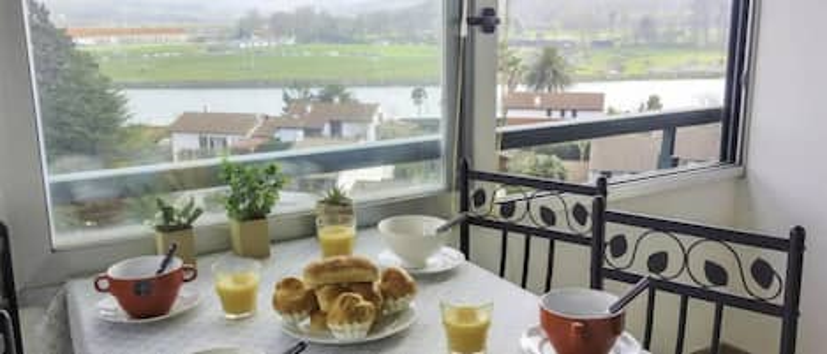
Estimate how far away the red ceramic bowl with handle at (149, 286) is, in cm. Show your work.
Edges: (93, 279), (195, 279)
True size: about 18.8 cm
Size in pixels = 195 - 93 = 102 px
Focal length: about 700 px
Depth = focal length * true size / size in pixels = 700 * 18.8 / 102 = 129.0 cm
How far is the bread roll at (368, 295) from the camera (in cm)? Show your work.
Edges: (348, 284), (382, 303)
True size: about 6.9 cm
Size in pixels = sqrt((382 - 348)^2 + (303 - 284)^2) = 39 px
Depth = focal length * true size / size in pixels = 700 * 6.9 / 39 = 123.8 cm
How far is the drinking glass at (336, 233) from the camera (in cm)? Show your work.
Edges: (334, 214), (334, 256)
True size: about 9.7 cm
Size in pixels = 256 - 214 = 42 px
Depth = focal length * true size / size in pixels = 700 * 9.7 / 42 = 161.7 cm
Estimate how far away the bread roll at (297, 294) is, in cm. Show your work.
Edges: (272, 295), (315, 295)
True size: about 7.5 cm
Size in pixels = 315 - 272 = 43 px
Depth = focal length * true size / size in pixels = 700 * 7.5 / 43 = 122.1 cm
